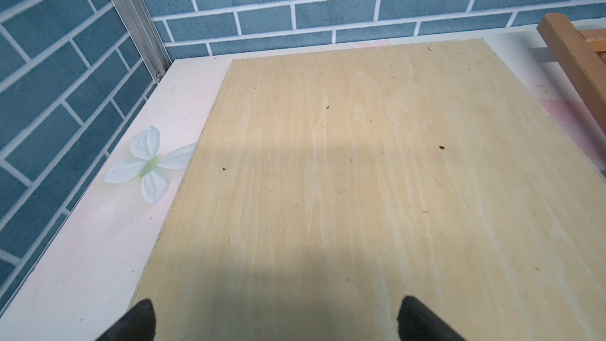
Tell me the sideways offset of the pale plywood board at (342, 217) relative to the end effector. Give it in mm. right by 47 millimetres
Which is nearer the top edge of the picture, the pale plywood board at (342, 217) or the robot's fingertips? the pale plywood board at (342, 217)
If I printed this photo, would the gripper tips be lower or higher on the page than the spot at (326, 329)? higher
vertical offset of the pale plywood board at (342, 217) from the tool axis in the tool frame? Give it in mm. down by 26 millimetres
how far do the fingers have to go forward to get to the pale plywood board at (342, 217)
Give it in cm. approximately 7.8 centimetres
